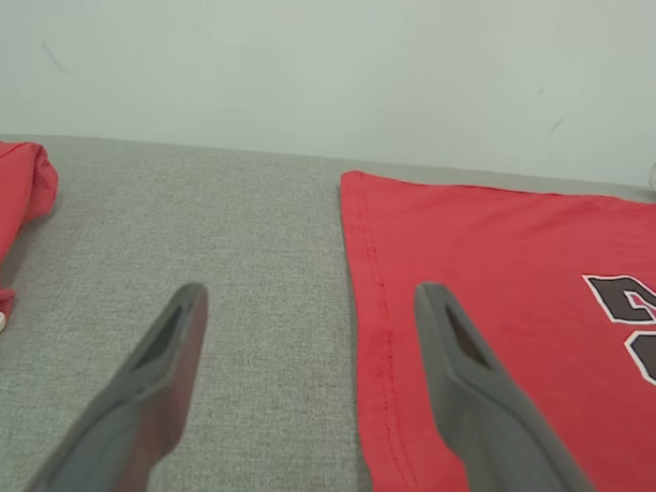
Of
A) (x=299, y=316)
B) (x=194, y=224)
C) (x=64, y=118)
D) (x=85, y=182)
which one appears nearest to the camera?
(x=299, y=316)

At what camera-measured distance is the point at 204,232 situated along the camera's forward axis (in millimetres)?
303

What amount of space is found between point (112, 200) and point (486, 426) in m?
0.30

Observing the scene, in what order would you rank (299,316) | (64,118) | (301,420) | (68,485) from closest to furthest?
(68,485) → (301,420) → (299,316) → (64,118)

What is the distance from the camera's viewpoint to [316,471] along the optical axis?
0.19 meters

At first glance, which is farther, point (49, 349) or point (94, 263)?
point (94, 263)

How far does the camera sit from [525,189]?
420mm

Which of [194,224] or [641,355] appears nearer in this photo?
[641,355]

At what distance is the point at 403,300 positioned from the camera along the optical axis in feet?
0.87

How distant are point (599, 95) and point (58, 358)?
0.59m

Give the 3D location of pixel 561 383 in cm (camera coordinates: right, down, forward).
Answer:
(10.4, 6.1, 23.8)

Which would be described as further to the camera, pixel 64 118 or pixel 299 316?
pixel 64 118

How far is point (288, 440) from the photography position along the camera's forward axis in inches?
7.88

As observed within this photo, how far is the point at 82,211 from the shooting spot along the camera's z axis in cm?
30.9

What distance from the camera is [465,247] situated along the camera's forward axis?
1.040 feet

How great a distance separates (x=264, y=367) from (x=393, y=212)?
6.07 inches

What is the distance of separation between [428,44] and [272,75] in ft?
0.54

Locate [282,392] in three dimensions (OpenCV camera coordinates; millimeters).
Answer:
(-19, 61, 216)

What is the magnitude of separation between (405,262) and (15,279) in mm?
203

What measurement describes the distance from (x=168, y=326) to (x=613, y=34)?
60.3cm

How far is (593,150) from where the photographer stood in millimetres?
616

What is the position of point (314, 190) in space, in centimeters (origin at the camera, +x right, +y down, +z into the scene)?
(-1.0, -3.9, 36.6)

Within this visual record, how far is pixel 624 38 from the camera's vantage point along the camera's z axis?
1.798 ft
